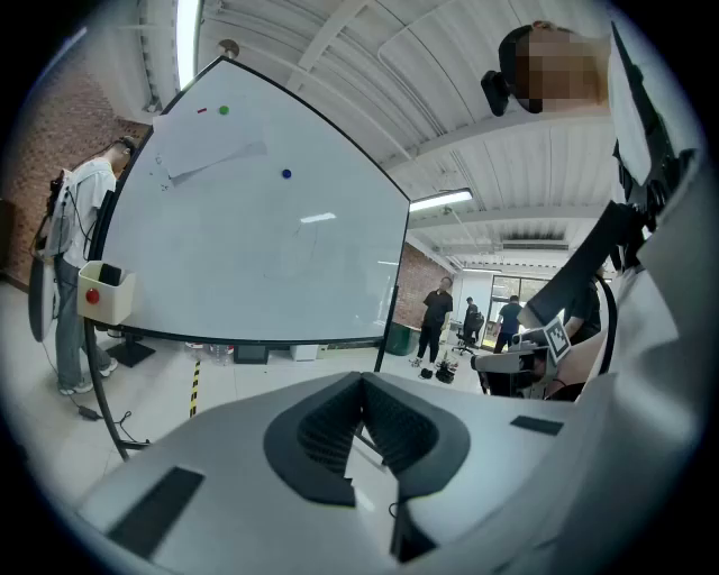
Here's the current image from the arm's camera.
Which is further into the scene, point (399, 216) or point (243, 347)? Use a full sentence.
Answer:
Of point (399, 216) and point (243, 347), the one sitting further away is point (243, 347).
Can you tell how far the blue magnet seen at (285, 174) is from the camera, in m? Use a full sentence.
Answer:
Relative to the camera, the blue magnet seen at (285, 174) sits at a depth of 0.50 metres.
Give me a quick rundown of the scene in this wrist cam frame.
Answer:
It's a fisheye view of a bright indoor workspace with a white beamed ceiling and some brick wall. A big whiteboard on a dark frame stands in front of the gripper, with several people standing around the room. Another gripper-like device with a black and white square marker is off to the right.
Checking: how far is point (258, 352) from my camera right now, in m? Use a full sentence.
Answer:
From the lens, point (258, 352) is about 1.72 metres away.
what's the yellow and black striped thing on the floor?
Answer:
a strip of hazard tape
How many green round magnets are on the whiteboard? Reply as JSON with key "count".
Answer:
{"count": 1}
